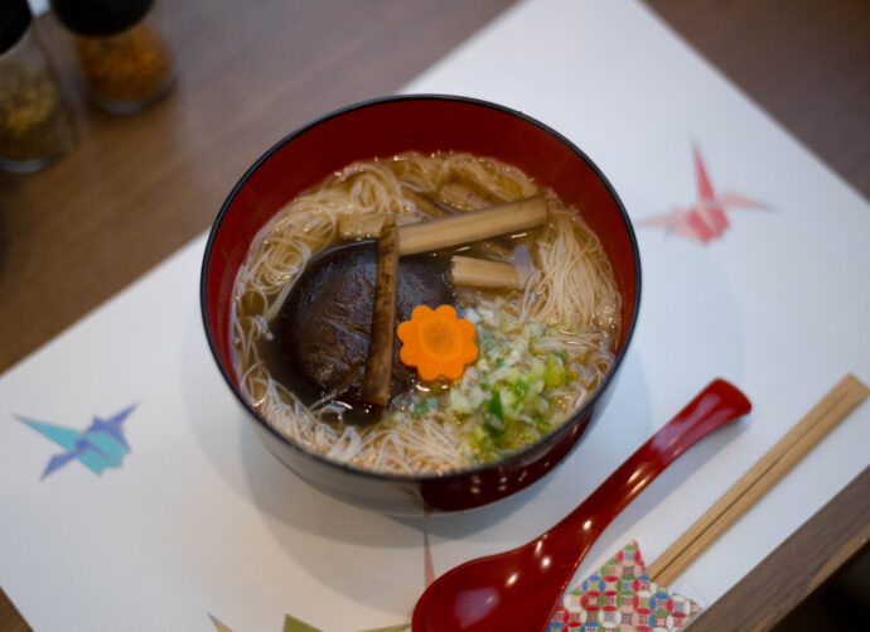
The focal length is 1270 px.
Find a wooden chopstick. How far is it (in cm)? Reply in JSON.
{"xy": [760, 479], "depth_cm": 45.3}
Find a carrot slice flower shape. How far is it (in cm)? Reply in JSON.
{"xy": [436, 342], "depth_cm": 44.3}
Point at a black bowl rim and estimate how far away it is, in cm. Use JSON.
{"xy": [460, 472], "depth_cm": 38.2}
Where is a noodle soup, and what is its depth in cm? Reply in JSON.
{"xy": [507, 323], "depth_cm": 45.7}
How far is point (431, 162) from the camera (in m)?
0.49
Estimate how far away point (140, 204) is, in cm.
52.1
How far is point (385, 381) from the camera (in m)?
0.44
